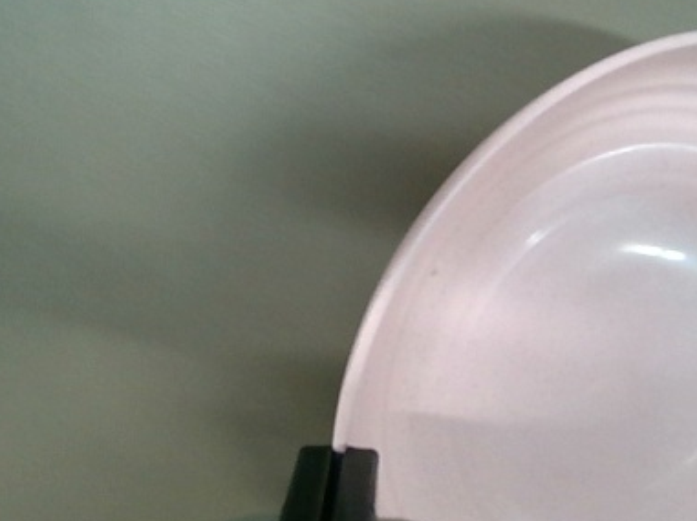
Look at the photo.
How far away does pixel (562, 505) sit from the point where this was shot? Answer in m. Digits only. 0.211
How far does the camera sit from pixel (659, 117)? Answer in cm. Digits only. 17.5
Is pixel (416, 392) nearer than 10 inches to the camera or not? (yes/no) yes
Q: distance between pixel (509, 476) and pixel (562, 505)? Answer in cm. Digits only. 2.1
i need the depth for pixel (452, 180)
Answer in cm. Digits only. 16.2
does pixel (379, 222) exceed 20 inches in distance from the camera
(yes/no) no
